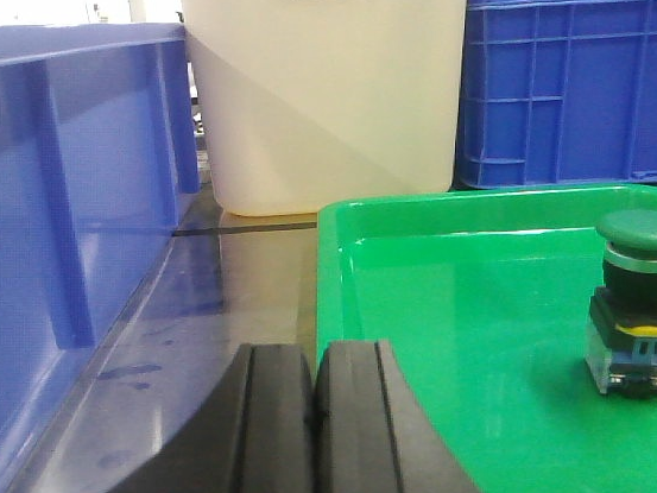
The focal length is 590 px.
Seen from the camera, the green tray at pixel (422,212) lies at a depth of 45.5 cm.
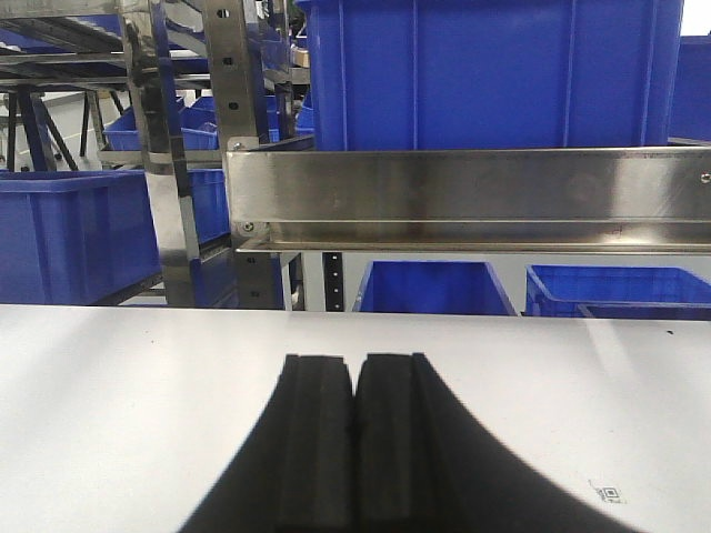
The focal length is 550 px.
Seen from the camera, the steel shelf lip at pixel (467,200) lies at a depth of 52.5 cm.
